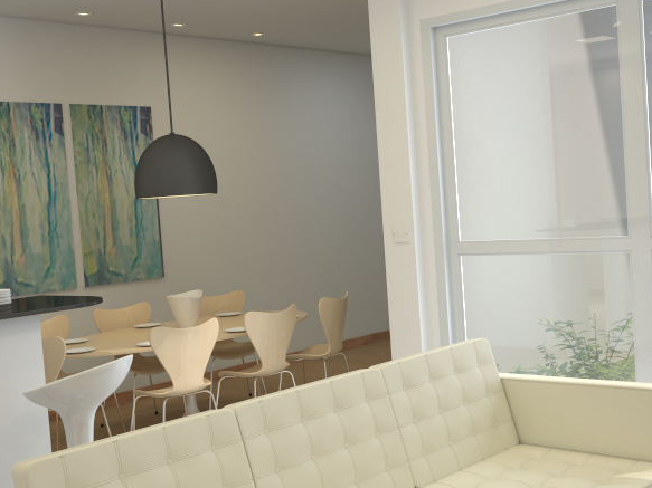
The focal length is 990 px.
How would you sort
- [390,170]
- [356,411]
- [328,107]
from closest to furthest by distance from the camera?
[356,411]
[390,170]
[328,107]

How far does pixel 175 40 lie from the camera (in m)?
8.99

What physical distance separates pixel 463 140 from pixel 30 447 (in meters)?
3.30

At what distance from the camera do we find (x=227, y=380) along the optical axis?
9243 mm

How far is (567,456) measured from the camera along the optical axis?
4.15 m

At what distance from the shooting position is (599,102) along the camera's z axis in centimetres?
564

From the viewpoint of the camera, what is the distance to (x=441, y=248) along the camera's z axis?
20.9ft

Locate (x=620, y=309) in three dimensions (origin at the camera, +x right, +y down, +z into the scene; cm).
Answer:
(169, 38, 565)

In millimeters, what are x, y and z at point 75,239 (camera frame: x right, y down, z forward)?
(-2048, -36, 8153)

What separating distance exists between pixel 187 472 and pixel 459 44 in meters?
3.94

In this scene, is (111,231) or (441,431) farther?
(111,231)

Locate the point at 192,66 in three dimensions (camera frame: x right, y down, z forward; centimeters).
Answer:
(-122, -163, 914)

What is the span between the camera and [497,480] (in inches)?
155

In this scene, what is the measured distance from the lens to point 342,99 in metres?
10.7

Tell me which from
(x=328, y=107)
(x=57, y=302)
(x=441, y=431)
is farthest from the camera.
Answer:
(x=328, y=107)

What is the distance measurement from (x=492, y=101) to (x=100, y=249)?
3.76 meters

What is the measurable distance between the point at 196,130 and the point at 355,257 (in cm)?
253

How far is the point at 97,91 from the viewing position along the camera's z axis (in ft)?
27.4

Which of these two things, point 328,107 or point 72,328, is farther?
point 328,107

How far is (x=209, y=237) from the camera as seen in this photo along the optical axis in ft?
30.3

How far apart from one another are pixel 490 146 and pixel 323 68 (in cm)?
464

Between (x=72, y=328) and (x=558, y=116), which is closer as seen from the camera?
(x=558, y=116)

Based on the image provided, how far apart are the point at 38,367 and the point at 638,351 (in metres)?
3.27
